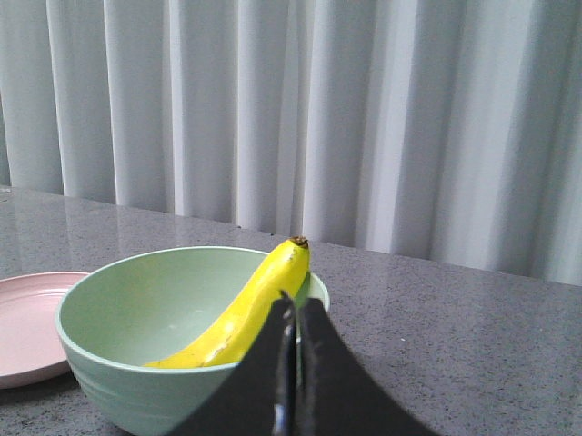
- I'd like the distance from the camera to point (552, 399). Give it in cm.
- 38.8cm
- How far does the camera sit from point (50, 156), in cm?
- 99.6cm
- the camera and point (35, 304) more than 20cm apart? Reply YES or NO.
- YES
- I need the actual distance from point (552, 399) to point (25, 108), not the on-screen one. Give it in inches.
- 42.0in
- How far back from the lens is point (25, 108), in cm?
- 97.4cm
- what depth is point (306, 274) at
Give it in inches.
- 15.0in
